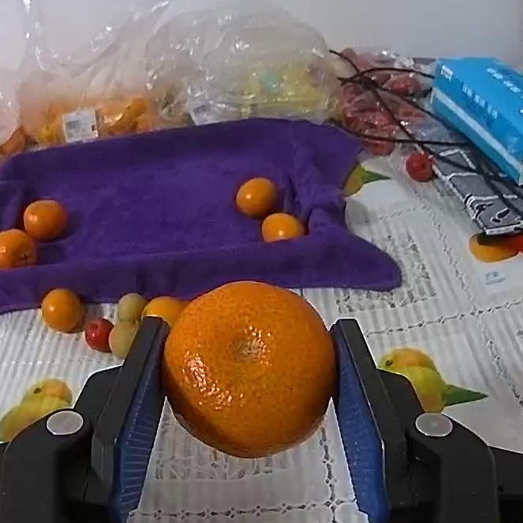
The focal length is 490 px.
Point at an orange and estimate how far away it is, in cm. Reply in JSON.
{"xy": [246, 363], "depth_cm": 9.8}
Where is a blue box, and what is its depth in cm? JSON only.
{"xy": [506, 112], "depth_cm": 39.6}
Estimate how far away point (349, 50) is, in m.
0.629
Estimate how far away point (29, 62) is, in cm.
40.9
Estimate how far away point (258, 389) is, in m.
0.095
